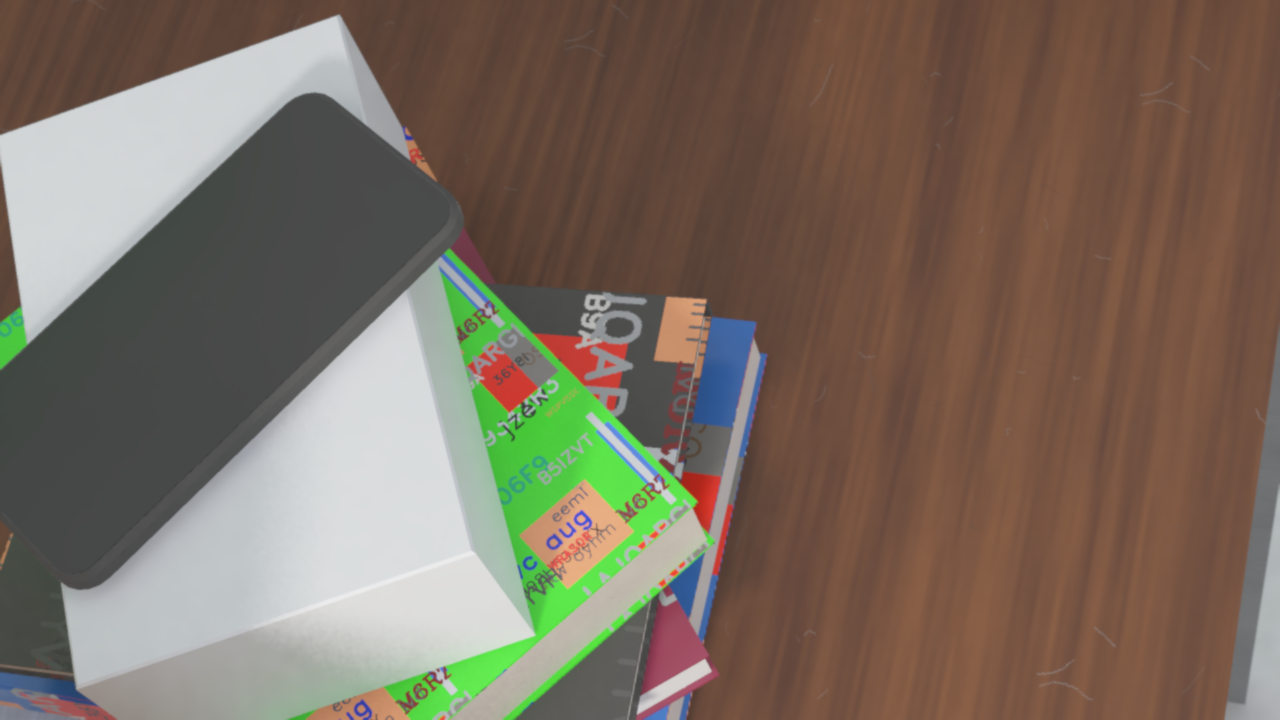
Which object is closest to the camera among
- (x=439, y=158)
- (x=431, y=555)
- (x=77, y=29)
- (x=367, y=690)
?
(x=431, y=555)

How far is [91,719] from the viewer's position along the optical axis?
69.4cm

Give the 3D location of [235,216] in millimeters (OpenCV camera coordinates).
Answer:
(-112, -40, 584)

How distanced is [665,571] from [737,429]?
0.083m

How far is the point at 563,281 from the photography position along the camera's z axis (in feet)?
2.426

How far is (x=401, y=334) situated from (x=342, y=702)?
107mm

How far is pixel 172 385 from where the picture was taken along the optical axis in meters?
0.563

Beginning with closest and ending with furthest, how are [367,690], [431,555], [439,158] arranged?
[431,555], [367,690], [439,158]

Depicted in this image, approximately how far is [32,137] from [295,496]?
15.3 cm

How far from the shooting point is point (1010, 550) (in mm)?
662

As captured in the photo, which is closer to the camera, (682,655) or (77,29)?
(682,655)

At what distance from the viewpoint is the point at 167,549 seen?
55.0 cm

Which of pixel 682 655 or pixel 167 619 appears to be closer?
pixel 167 619

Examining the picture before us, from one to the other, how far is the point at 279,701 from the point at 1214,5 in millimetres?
401

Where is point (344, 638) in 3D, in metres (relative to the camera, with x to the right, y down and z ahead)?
(-0.078, 0.073, 0.555)

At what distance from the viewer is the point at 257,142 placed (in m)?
0.594

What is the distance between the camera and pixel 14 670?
0.662m

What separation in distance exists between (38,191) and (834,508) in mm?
264

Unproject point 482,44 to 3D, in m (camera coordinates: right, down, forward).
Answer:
(-0.059, -0.118, 0.794)

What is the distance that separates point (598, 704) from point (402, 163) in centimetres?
16.4

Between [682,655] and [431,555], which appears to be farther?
[682,655]

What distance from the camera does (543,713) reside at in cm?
60.9

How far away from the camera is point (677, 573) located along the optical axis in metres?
0.619
